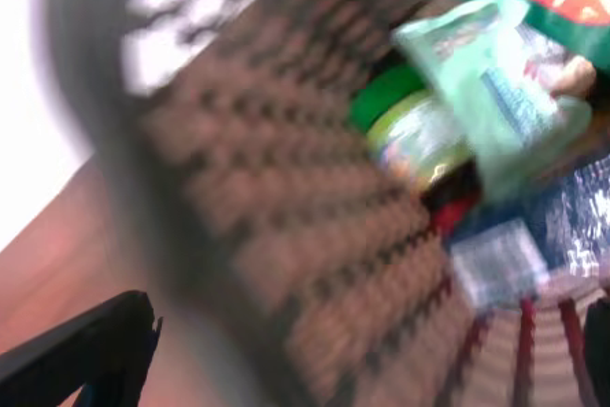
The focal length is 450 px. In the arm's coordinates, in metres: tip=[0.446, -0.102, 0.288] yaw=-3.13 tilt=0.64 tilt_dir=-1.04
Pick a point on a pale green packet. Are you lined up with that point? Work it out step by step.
Pale green packet: pixel (468, 50)
Where the gripper would land, going straight down: (468, 245)
Error right in the picture ≈ -0.003 m
Error up in the picture ≈ 0.119 m
Picture right, in the arm's axes = (cos(yaw), sin(yaw)) = (cos(-3.13), sin(-3.13)) = (-1.000, -0.012)
Picture up, in the arm's axes = (-sin(yaw), cos(yaw)) = (0.012, -1.000)
Move = error right * picture right + error up * picture up = -0.003 * (-1.000, -0.012) + 0.119 * (0.012, -1.000) = (0.004, -0.119) m
Goal = tip + move = (0.446, -0.102) + (0.004, -0.119) = (0.450, -0.221) m
Distance to move = sqrt(0.004^2 + (-0.119)^2) = 0.119 m
Lined up (within 0.02 m)? 0.119 >= 0.02, so no
